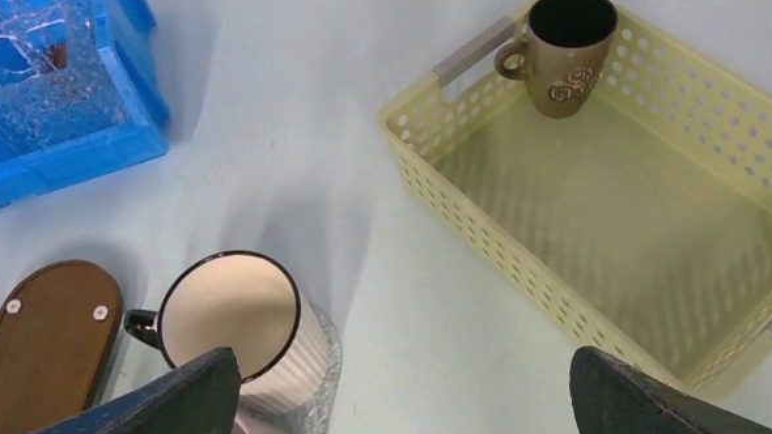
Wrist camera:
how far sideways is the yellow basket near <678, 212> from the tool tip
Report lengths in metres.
Roughly 0.218 m to the right.
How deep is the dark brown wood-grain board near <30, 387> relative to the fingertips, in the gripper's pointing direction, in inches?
4.9 in forward.
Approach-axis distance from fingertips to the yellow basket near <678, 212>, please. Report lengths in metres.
Around 0.248 m forward.
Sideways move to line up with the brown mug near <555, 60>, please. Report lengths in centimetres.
Around 11.5 cm to the right.
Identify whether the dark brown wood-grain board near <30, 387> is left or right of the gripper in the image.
I'm going with left.
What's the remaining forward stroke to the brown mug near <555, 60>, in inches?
12.7 in.
